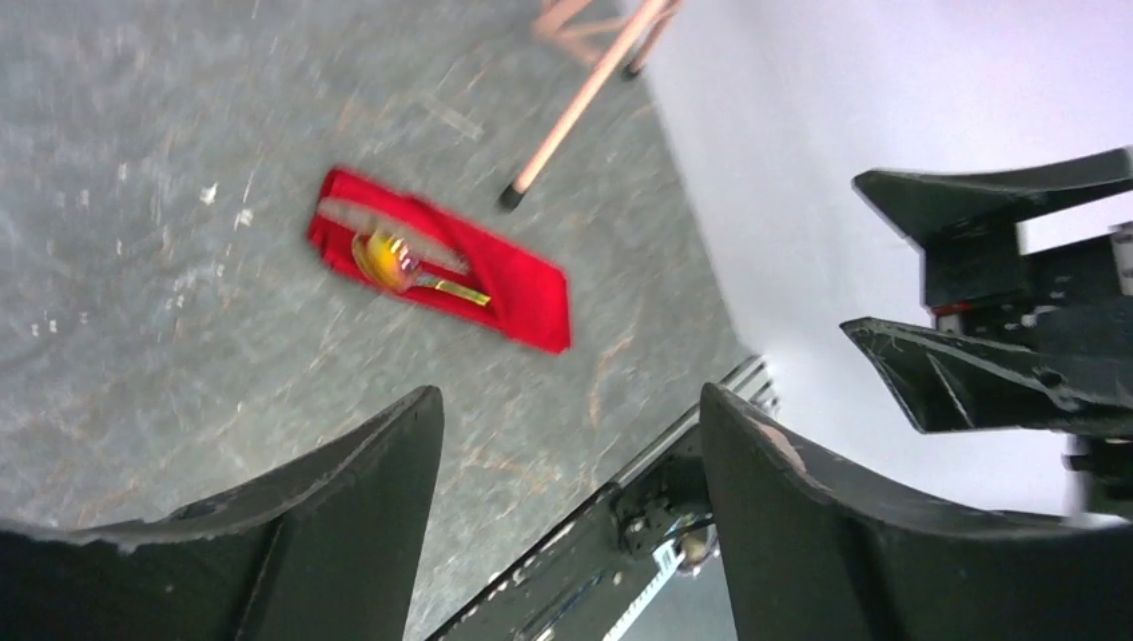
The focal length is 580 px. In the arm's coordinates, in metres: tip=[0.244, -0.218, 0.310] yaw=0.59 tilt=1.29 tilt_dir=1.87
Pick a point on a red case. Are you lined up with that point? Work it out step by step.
Red case: at (517, 277)
Going straight down, the gripper lands at: (232, 454)
Offset right in the image ≈ 0.206 m
Offset up in the image ≈ 0.166 m
Image right, in the arm's axes = (cos(yaw), sin(yaw)) = (cos(0.59), sin(0.59)) = (0.831, 0.556)
Image up, in the arm's axes = (-sin(yaw), cos(yaw)) = (-0.556, 0.831)
Move = offset right × image right + offset up × image up = 0.206 × (0.831, 0.556) + 0.166 × (-0.556, 0.831) = (0.079, 0.252) m
New position = tip + move = (0.244, -0.218) + (0.079, 0.252) = (0.323, 0.034) m
Distance to move = √(0.079² + 0.252²) = 0.264 m
Lined up (within 0.02 m)? 0.264 ≥ 0.02, so no
